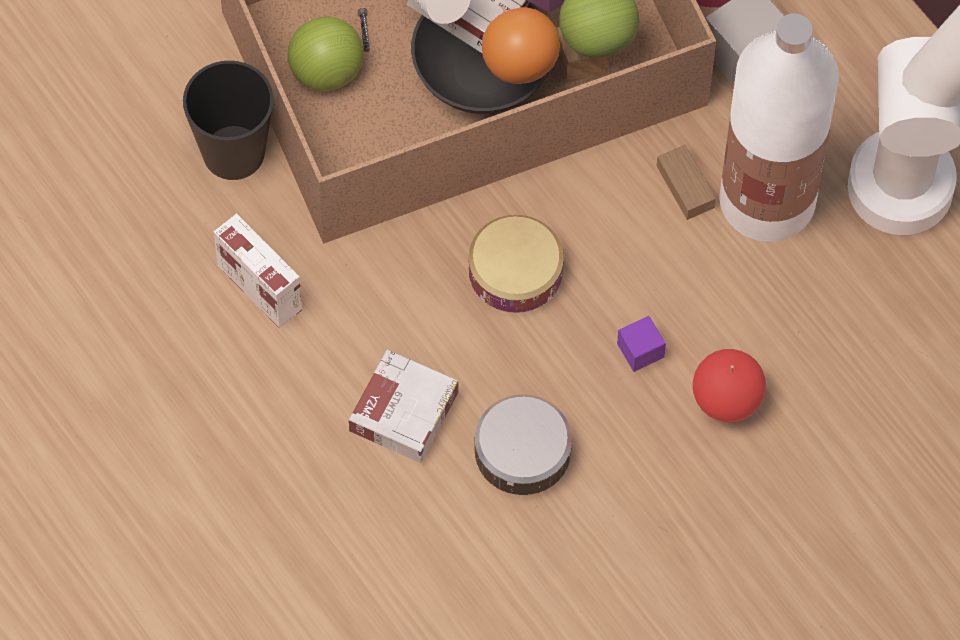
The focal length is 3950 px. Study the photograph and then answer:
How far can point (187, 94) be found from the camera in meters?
3.525

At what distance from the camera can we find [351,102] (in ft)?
11.912

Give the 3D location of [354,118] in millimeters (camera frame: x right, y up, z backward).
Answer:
(-115, 185, -3624)

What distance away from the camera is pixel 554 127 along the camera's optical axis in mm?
3550

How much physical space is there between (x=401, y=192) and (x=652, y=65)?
9.92 inches

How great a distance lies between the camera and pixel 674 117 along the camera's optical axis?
3630mm

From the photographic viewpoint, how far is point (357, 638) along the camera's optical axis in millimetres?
3409

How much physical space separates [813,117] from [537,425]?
0.364 metres

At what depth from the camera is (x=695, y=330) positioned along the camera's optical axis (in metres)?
3.537

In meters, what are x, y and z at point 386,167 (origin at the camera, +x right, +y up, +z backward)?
(-0.083, 0.135, -3.489)

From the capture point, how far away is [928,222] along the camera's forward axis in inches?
140.30

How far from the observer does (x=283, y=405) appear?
11.492 ft

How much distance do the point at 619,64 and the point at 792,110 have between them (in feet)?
1.068

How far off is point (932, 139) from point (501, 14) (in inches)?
15.91
